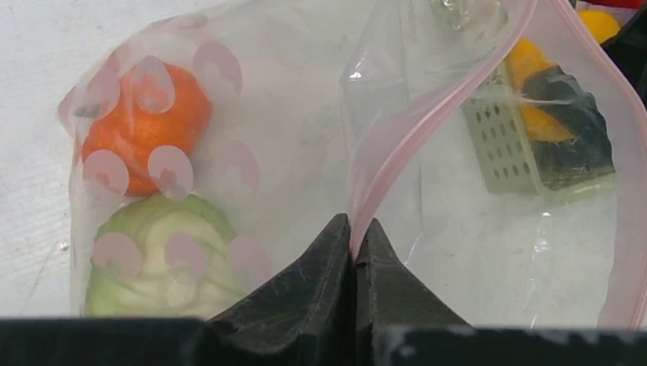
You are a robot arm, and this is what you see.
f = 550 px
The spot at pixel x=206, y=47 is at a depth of 39.0 centimeters.
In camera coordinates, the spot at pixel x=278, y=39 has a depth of 40.1 centimeters.
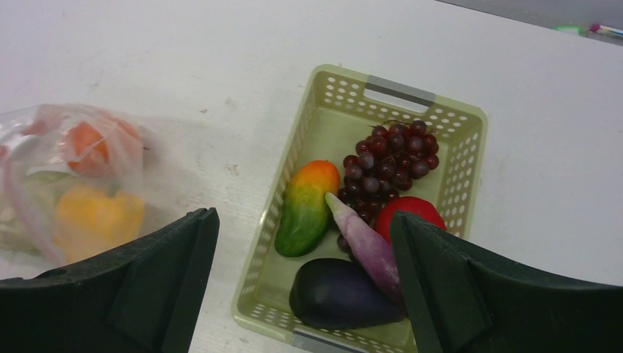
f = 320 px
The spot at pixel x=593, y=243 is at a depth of 40.9 centimeters.
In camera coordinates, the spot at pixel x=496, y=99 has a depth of 45.7 centimeters.
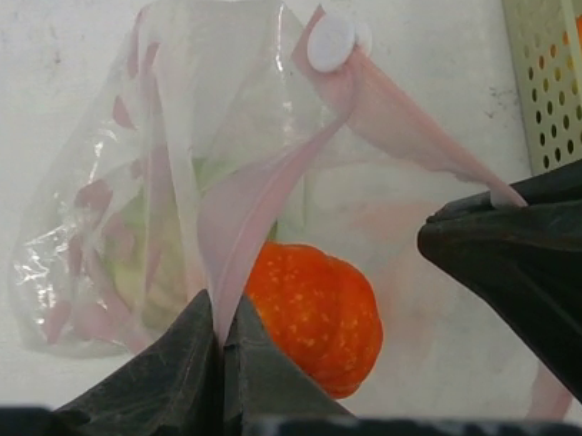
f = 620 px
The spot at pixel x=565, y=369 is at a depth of 17.2 centimeters.
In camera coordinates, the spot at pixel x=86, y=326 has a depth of 36.7 centimeters.
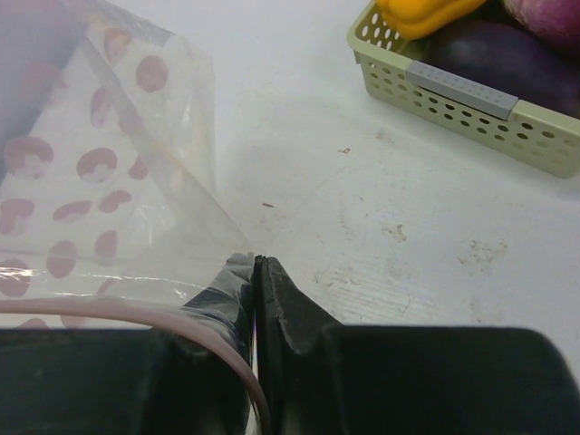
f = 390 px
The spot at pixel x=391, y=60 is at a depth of 31.5 centimeters.
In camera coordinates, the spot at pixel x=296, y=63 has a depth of 44.4 centimeters.
